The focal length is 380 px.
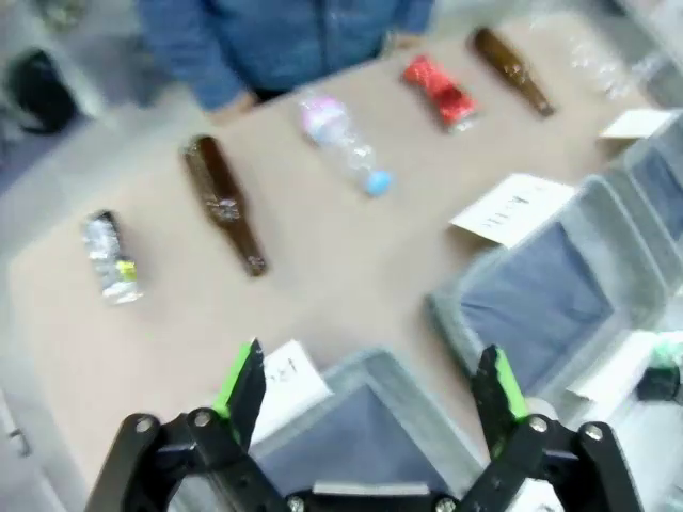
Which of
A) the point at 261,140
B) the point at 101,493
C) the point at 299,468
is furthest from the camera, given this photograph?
the point at 261,140

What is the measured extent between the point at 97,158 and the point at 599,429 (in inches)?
62.05

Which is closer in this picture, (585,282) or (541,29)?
(585,282)

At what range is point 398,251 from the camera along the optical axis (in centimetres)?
45.1

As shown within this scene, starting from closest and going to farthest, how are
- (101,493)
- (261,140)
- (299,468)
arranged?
(101,493) → (299,468) → (261,140)

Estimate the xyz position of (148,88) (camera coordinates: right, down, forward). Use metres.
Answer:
(-0.800, -0.751, 1.271)

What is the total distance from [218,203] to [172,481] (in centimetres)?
33.2

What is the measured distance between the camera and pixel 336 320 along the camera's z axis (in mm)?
421

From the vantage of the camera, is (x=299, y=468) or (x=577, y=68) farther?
(x=577, y=68)

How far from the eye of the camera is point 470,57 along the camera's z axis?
55.7 centimetres

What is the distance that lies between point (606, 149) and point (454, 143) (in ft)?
0.95

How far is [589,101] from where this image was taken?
21.80 inches

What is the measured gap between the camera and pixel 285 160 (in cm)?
47.9

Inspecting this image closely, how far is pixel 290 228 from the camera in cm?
45.2

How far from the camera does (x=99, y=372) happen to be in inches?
15.19

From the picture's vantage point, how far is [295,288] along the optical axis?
43.1 centimetres

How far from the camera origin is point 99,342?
1.297 ft

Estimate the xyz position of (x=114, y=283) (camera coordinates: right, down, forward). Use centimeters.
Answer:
(-27.1, 0.8, 38.9)

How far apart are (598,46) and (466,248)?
647mm

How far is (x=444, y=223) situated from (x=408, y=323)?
0.443 feet

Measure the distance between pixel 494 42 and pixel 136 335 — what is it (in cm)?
65.9

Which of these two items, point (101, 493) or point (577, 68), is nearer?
point (101, 493)

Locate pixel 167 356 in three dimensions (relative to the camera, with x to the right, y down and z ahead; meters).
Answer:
(-0.207, 0.092, 0.398)
